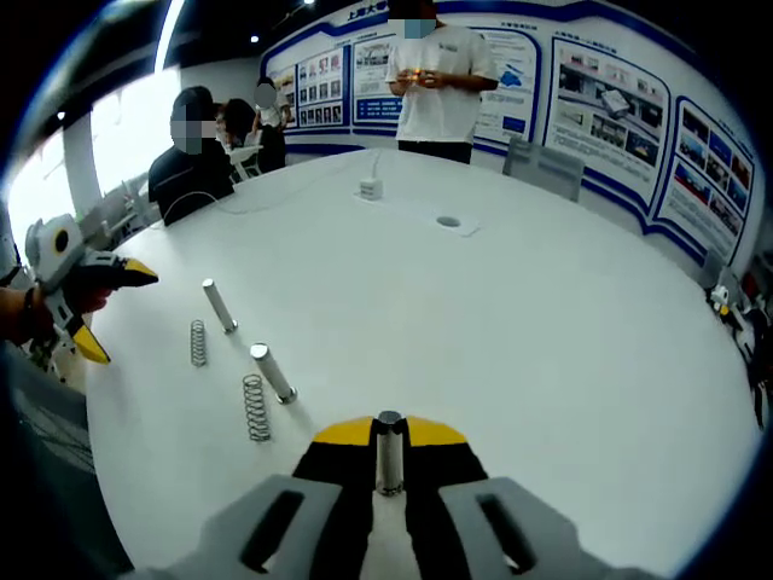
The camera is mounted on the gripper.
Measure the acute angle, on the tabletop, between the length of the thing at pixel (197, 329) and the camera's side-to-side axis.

56°

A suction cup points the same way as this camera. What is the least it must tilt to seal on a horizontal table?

50°

